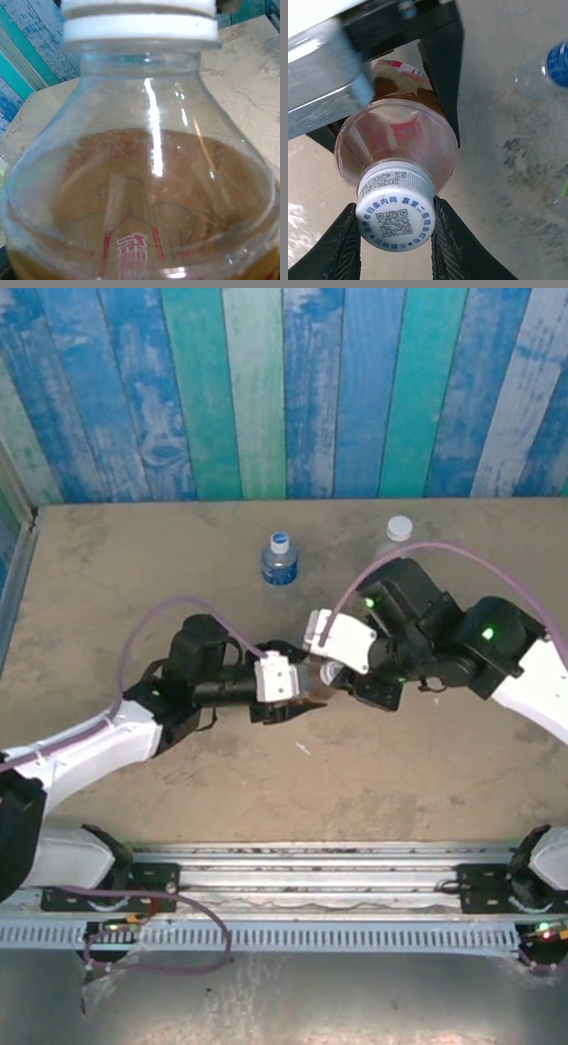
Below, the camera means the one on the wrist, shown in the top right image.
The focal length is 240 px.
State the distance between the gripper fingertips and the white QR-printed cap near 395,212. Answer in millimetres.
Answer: around 12mm
